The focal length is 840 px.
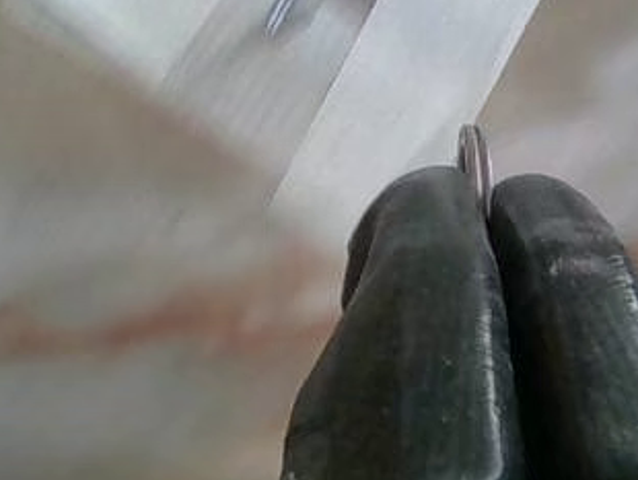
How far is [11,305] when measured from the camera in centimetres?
16.7

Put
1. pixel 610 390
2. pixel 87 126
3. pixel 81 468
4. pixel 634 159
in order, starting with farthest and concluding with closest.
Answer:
pixel 634 159 > pixel 81 468 > pixel 87 126 > pixel 610 390

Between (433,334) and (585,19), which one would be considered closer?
(433,334)

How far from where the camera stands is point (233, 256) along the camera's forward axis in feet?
0.595

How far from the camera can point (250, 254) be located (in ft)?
0.599

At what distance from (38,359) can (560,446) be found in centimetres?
13.7

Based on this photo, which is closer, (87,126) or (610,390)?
(610,390)

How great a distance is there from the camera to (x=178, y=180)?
6.64 inches

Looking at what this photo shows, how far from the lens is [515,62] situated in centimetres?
19.1

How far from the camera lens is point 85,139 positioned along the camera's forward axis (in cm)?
15.8

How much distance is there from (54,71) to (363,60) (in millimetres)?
62

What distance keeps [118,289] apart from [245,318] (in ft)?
0.098

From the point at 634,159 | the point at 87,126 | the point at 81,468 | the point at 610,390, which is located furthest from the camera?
the point at 634,159

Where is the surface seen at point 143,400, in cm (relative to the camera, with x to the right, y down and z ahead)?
(-3.8, 3.5, 18.8)

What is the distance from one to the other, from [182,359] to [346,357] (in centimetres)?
12.9

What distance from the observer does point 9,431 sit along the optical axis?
0.178 meters

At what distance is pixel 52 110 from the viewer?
153 millimetres

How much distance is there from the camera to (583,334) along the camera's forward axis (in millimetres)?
62

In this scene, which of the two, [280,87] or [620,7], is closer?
[280,87]

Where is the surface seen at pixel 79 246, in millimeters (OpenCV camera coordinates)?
(-47, 1, 167)

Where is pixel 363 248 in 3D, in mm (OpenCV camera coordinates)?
(5, 1, 84)

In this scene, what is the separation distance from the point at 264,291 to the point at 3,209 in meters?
0.058

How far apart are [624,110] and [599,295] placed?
0.536ft
